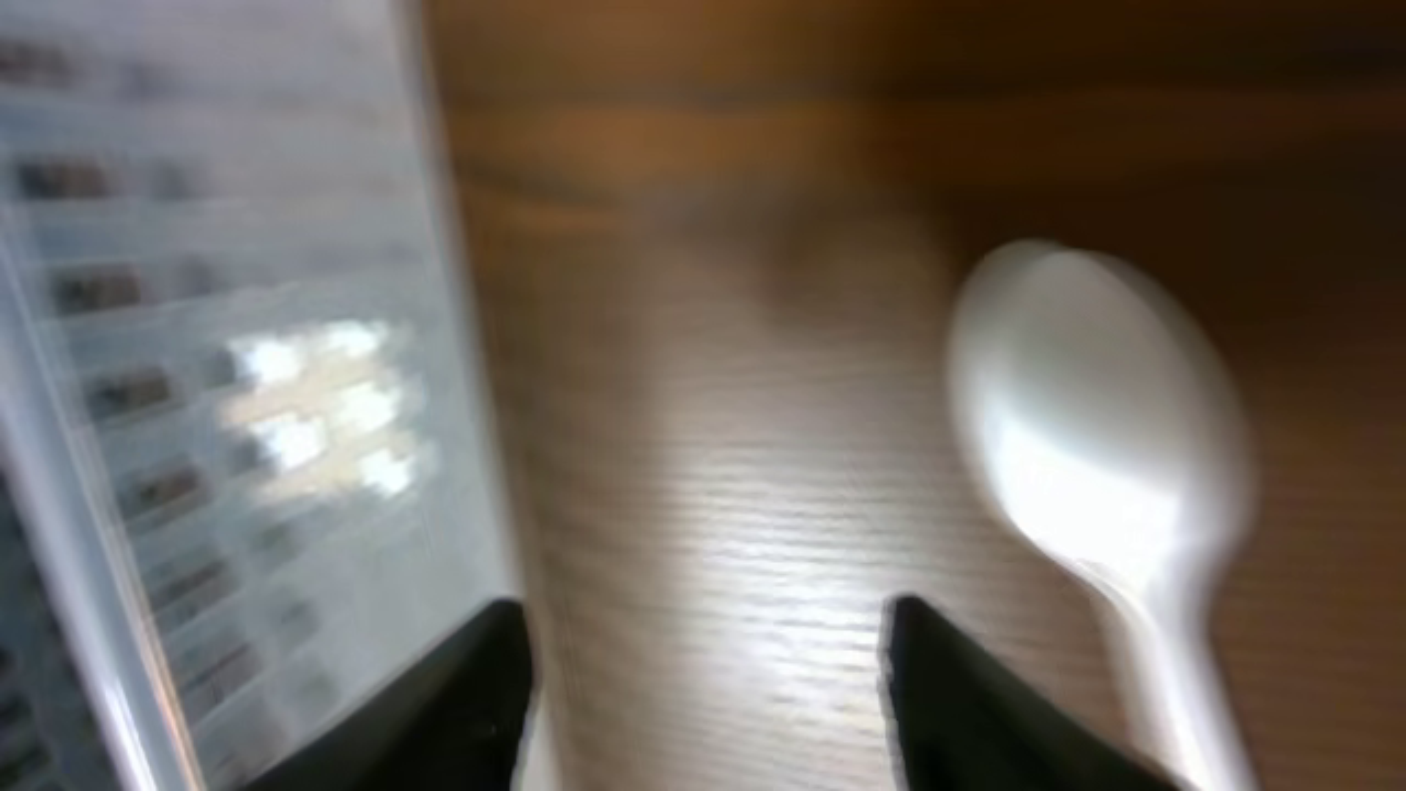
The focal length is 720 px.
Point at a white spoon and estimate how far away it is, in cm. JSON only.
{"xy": [1101, 431], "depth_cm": 13.0}
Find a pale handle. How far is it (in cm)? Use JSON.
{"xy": [1189, 721], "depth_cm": 14.1}
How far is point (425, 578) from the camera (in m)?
0.19
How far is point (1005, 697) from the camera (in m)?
0.07
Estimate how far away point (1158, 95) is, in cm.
11.4
